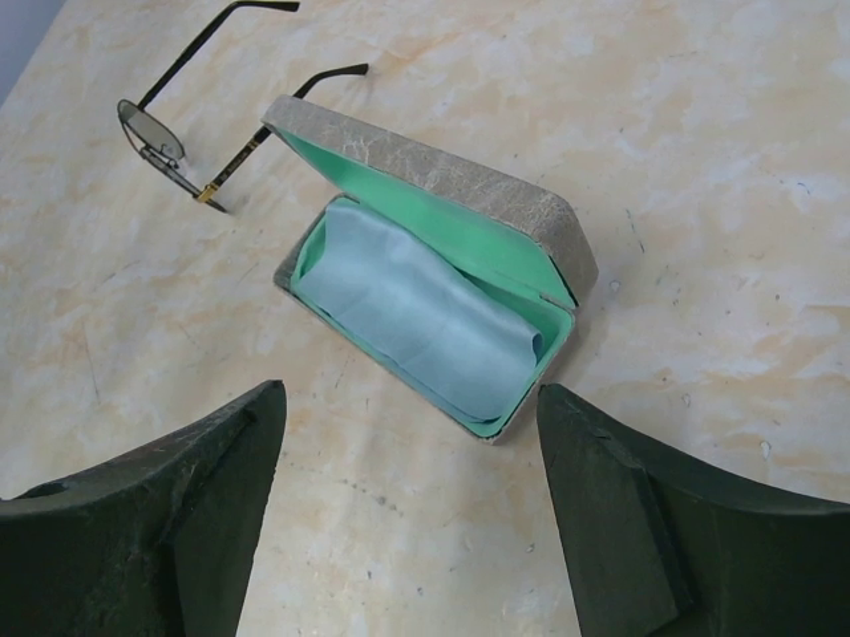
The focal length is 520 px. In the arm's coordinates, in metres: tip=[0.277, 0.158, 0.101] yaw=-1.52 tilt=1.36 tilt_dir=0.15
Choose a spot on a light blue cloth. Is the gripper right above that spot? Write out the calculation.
Light blue cloth: at (456, 344)
Going straight down, the gripper lands at: (500, 455)
Offset right in the image: about -0.015 m
Offset up in the image: about 0.052 m
Image right, in the arm's axes = (cos(yaw), sin(yaw)) = (cos(-1.52), sin(-1.52)) = (0.051, -0.999)
Image up, in the arm's axes = (-sin(yaw), cos(yaw)) = (0.999, 0.051)
Move = offset right * image right + offset up * image up = -0.015 * (0.051, -0.999) + 0.052 * (0.999, 0.051) = (0.051, 0.018) m
Goal = tip + move = (0.277, 0.158) + (0.051, 0.018) = (0.328, 0.176) m
Length of the move = sqrt(0.051^2 + 0.018^2) = 0.054 m
Lined up (within 0.02 m)? 0.054 >= 0.02, so no
